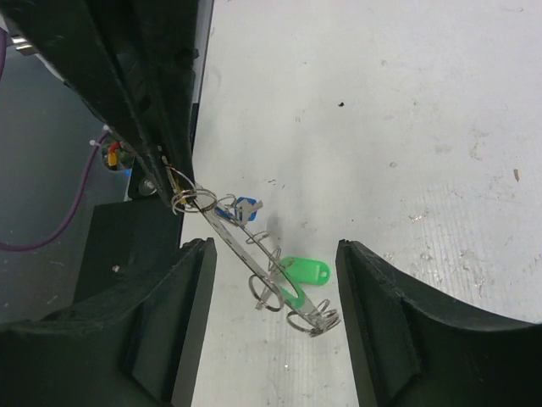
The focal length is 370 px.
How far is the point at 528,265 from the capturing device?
0.29 m

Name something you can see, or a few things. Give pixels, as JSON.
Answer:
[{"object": "purple cable", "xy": [13, 248]}, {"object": "blue key", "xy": [243, 206]}]

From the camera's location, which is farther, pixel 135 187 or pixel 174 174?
pixel 135 187

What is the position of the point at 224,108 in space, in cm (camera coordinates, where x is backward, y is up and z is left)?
(-48.0, 12.4, 6.0)

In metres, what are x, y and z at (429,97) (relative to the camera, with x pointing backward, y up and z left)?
(-0.385, 0.112, -0.169)

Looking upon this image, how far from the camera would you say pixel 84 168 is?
1.724 feet

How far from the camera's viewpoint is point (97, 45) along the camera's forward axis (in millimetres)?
115

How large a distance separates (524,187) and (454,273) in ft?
0.33

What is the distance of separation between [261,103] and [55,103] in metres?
0.38

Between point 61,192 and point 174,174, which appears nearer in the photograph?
point 174,174

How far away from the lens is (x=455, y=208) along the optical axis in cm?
33.2

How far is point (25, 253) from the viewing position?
49.7 cm

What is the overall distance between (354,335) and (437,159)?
28.6 cm

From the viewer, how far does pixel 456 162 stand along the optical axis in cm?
34.8

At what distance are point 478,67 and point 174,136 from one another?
1.188 feet

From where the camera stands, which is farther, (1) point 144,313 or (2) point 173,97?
(2) point 173,97

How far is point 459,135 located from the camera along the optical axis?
0.36 metres

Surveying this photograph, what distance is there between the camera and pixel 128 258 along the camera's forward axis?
432 mm
